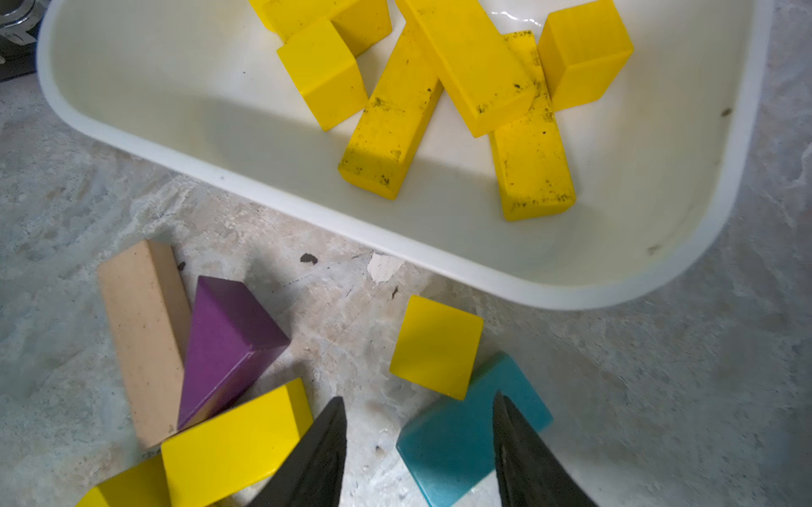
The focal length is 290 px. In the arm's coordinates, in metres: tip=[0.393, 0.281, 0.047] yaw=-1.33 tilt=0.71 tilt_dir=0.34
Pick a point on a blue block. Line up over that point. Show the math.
Blue block: at (446, 439)
Spot straight below the gripper: (421, 387)
Error right in the image ≈ 0.011 m
Error up in the image ≈ -0.015 m
Image right, in the arm's axes = (cos(yaw), sin(yaw)) = (cos(-1.33), sin(-1.33)) = (0.238, -0.971)
Image up, in the arm's axes = (-sin(yaw), cos(yaw)) = (0.971, 0.238)
Move = error right * image right + error up * image up = 0.011 * (0.238, -0.971) + (-0.015) * (0.971, 0.238) = (-0.012, -0.014) m
New position = tip + move = (0.393, 0.281) + (-0.012, -0.014) = (0.381, 0.267) m
Distance to move = sqrt((-0.012)^2 + (-0.014)^2) = 0.018 m
Lined up before the move (within 0.02 m)? 0.018 < 0.02, so yes
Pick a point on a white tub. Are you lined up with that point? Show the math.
White tub: at (162, 76)
Spot straight below the gripper: (421, 387)
Error right in the image ≈ -0.130 m
Error up in the image ≈ 0.138 m
Image right, in the arm's axes = (cos(yaw), sin(yaw)) = (cos(-1.33), sin(-1.33)) = (0.238, -0.971)
Image up, in the arm's axes = (-sin(yaw), cos(yaw)) = (0.971, 0.238)
Move = error right * image right + error up * image up = -0.130 * (0.238, -0.971) + 0.138 * (0.971, 0.238) = (0.103, 0.159) m
New position = tip + move = (0.393, 0.281) + (0.103, 0.159) = (0.496, 0.440) m
Distance to move = sqrt(0.103^2 + 0.159^2) = 0.189 m
Lined up (within 0.02 m)? 0.189 >= 0.02, so no
